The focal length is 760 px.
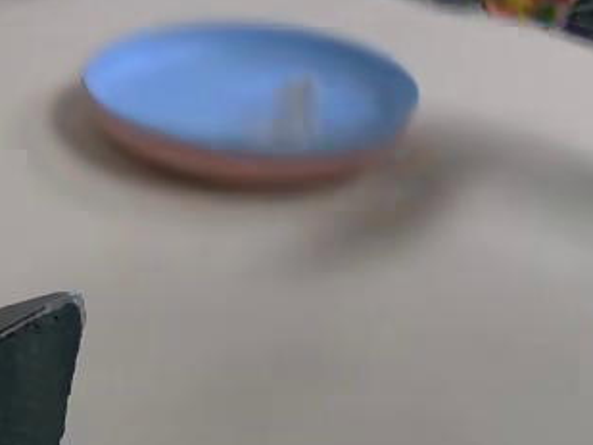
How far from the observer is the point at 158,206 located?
359 millimetres

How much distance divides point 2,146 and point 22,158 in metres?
0.016

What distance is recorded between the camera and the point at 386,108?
0.467 metres

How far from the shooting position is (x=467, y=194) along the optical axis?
0.421 meters

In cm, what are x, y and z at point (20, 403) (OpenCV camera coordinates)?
(-3.0, 2.0, 7.9)

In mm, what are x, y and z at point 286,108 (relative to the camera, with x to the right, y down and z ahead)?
(-6, -71, 471)

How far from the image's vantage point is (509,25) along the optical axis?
78.8 cm

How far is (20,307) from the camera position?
0.287ft

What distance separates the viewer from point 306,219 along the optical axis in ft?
1.212

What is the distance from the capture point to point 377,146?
1.331ft

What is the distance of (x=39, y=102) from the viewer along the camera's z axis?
441mm

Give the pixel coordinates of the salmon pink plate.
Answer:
[237,156]

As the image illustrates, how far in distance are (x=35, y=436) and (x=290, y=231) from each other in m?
0.276

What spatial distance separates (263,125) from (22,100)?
144 mm

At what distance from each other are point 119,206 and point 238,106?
0.135 metres

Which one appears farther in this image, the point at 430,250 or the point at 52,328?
the point at 430,250

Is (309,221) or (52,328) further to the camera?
(309,221)
